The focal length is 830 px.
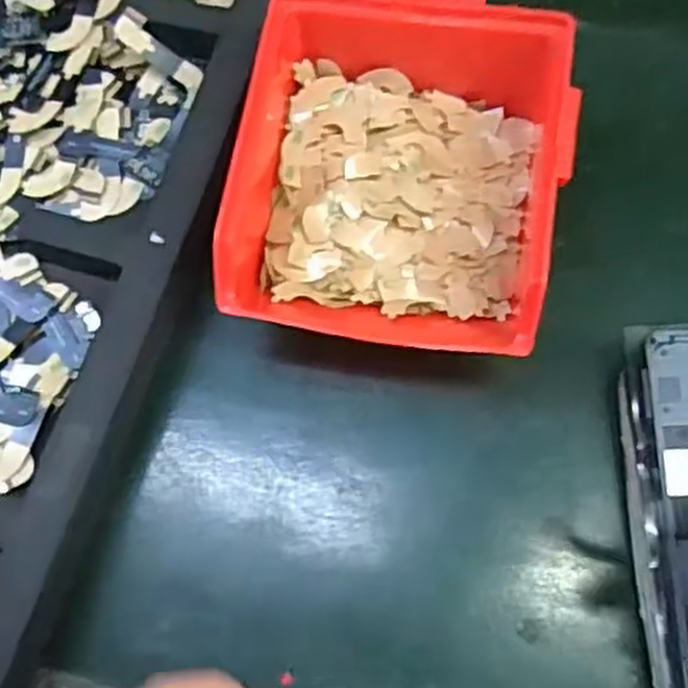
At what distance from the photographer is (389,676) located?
31.0cm

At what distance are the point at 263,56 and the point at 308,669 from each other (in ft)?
0.774

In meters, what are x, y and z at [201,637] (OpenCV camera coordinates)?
(-0.054, 0.112, 0.316)

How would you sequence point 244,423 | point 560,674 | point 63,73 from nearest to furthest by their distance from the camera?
point 560,674
point 244,423
point 63,73

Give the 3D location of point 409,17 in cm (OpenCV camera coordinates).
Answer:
(2.6, -13.2, 33.5)

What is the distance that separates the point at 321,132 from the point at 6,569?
0.213 meters

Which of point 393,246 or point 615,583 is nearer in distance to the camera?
point 615,583

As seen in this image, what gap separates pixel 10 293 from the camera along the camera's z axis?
351mm

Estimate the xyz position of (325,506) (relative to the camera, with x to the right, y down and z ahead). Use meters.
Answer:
(-0.007, 0.064, 0.327)

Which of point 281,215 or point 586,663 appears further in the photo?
point 281,215

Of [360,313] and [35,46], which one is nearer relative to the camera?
[360,313]

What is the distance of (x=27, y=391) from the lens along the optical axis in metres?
0.331

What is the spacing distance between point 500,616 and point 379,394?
9.8cm

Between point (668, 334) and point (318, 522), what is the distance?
0.500ft

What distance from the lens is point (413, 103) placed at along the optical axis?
36.2cm

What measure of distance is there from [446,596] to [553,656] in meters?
0.044

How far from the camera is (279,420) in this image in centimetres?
33.8

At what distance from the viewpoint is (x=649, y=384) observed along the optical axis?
30.8cm

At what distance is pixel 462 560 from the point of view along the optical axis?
321 millimetres

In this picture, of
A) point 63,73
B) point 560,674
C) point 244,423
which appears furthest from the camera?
point 63,73

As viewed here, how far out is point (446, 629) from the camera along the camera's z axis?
0.315 m

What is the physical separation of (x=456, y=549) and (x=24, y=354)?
0.628 ft

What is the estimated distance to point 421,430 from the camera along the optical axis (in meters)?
0.336
